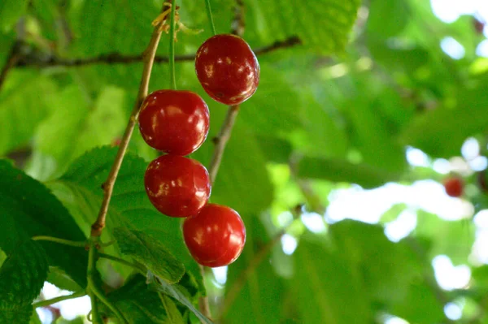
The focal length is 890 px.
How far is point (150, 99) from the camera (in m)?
0.244
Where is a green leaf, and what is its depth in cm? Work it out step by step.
Pixel: (121, 202)
Edge pixels: (71, 165), (204, 290)
Span in pixels = √((204 − 71)² + (290 − 165)²) = 183 px
Real span ≈ 5.9 cm
Distance = focal length × real span ÷ span in pixels = 890 × 5.9 ÷ 183 = 28.7 cm
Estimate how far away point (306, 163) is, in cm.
50.2
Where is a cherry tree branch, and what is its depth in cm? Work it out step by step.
Pixel: (135, 58)
Edge pixels: (13, 65), (298, 43)
Span in pixels = √((298 − 13)² + (65 − 43)²) = 286 px
Real span ≈ 12.4 cm
Distance = focal length × real span ÷ span in pixels = 890 × 12.4 ÷ 286 = 38.6 cm
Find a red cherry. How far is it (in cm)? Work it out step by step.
Pixel: (227, 69)
Edge pixels: (212, 36), (242, 101)
Span in pixels = √((242 − 212)² + (101 − 36)²) = 72 px
Real span ≈ 2.0 cm
Distance = focal length × real span ÷ span in pixels = 890 × 2.0 ÷ 72 = 24.7 cm
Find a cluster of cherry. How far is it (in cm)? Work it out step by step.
Pixel: (186, 136)
Edge pixels: (193, 257), (207, 39)
Span in pixels = √((207 − 193)² + (257 − 39)²) = 218 px
Real span ≈ 6.0 cm
Distance = focal length × real span ÷ span in pixels = 890 × 6.0 ÷ 218 = 24.5 cm
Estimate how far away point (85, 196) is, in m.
0.291
